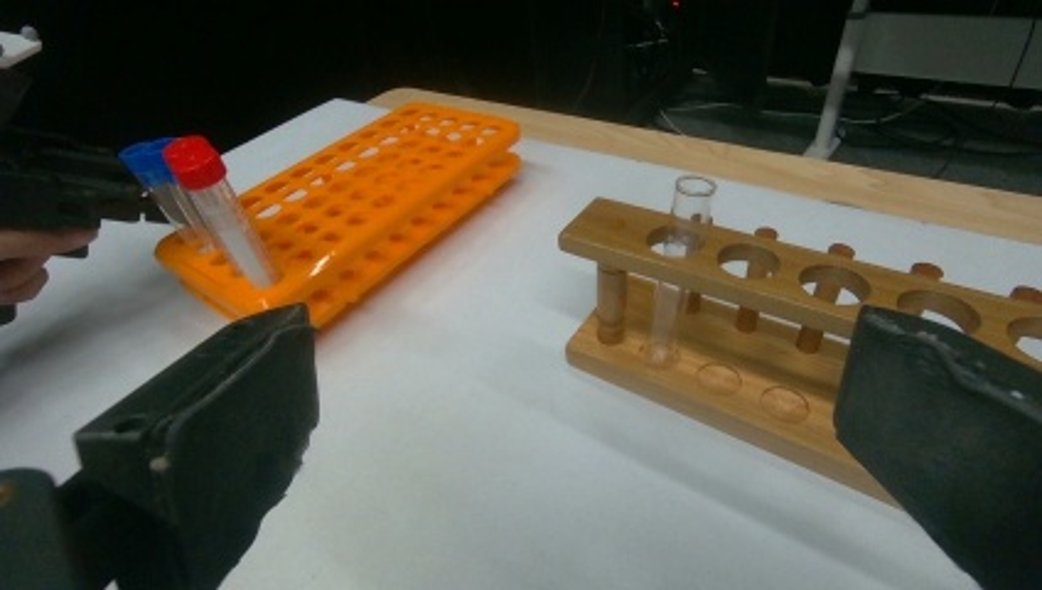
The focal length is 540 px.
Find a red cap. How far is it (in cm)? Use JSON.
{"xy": [190, 153], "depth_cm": 24.3}
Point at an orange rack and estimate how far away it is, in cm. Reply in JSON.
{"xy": [350, 212], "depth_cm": 33.7}
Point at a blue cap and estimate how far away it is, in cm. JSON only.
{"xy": [143, 156], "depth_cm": 27.3}
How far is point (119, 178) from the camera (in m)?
0.322
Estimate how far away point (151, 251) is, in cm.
42.1
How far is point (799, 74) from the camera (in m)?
1.935
